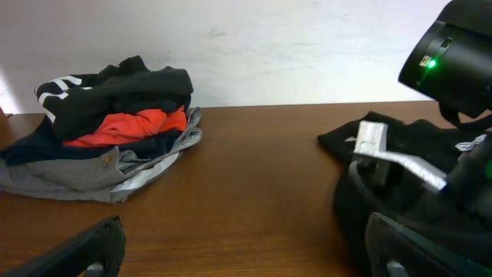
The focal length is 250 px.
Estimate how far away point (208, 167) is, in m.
0.410
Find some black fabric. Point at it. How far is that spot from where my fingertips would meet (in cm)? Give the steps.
Where the fingertips would meet: pixel (244, 227), depth ≈ 9.5 cm
Black fabric: pixel (128, 89), depth ≈ 37.0 cm
Forward = object depth − fingertip depth = 37.0 − 9.5 = 27.5 cm
Right of the fingertips ≈ -17.5 cm
Down from the fingertips ≈ -10.7 cm
Straight-line distance = √(forward² + right² + down²) = √(27.5² + (-17.5)² + (-10.7)²) = 34.3 cm
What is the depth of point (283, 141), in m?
0.475
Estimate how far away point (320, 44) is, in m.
0.557
